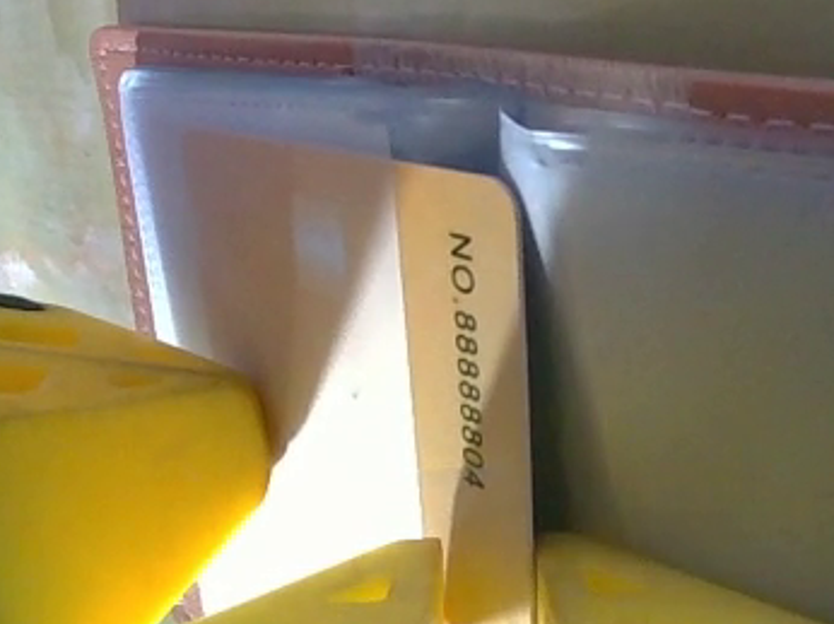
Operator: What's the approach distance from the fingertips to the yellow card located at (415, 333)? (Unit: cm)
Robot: around 1.0 cm
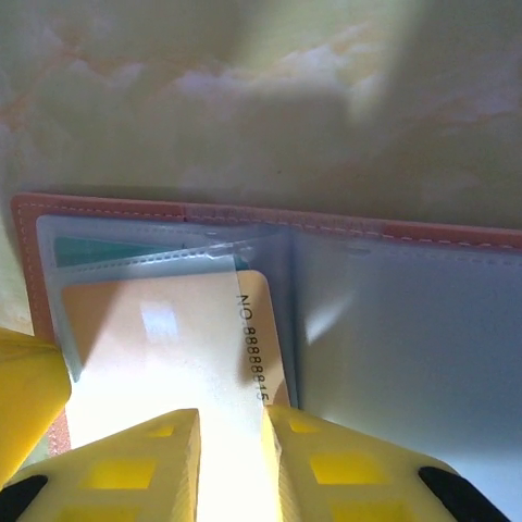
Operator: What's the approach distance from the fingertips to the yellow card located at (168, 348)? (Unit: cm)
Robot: around 2.0 cm
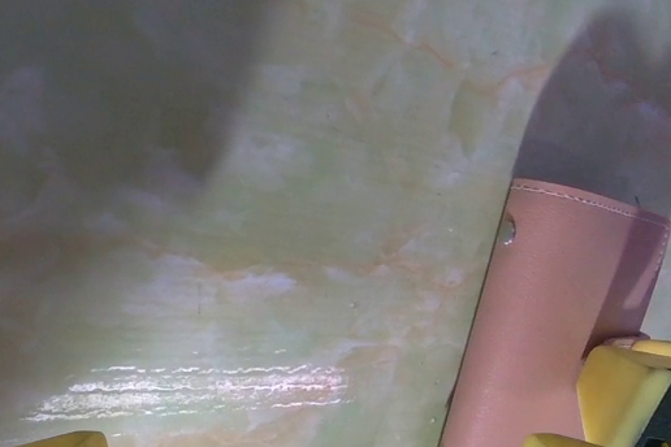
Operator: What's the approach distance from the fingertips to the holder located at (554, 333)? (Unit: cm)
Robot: around 5.6 cm
